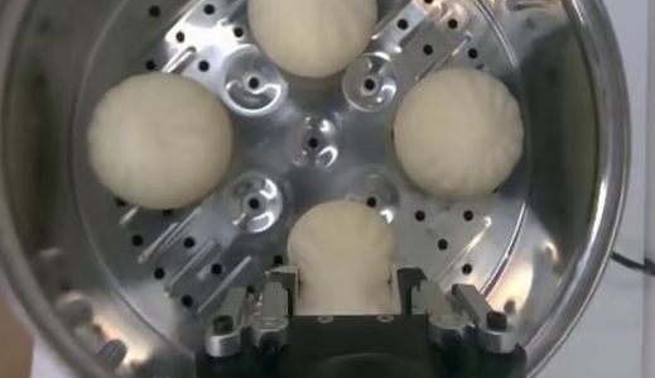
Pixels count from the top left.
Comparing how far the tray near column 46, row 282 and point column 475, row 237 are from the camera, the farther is point column 475, row 237.
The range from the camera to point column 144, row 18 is 23 cm.
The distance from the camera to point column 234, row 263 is 26 cm.
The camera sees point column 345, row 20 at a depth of 21 cm.
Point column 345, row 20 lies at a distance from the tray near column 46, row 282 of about 19 cm.
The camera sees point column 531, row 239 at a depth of 23 cm.
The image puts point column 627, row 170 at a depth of 19 cm.
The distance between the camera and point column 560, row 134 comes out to 22 cm.
